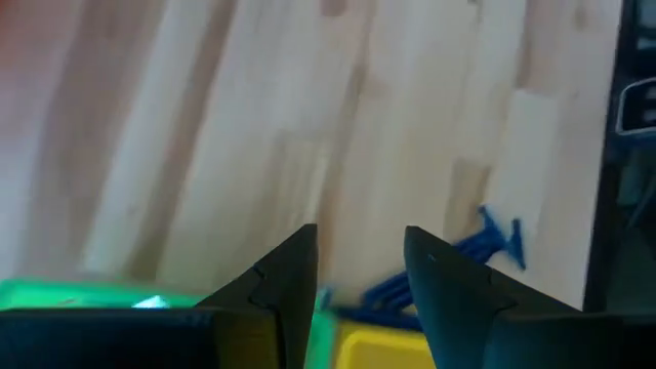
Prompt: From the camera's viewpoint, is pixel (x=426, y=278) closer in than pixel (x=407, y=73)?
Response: Yes.

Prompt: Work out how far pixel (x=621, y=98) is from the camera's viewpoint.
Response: 27.3 cm.

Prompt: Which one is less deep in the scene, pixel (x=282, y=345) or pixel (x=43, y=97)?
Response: Pixel (x=282, y=345).

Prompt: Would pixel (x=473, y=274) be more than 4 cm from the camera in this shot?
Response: Yes.

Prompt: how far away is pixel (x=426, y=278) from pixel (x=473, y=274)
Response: 1.5 cm.

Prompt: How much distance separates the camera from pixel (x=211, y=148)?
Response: 21.8 cm.

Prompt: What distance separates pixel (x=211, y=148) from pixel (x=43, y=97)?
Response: 10.2 cm.

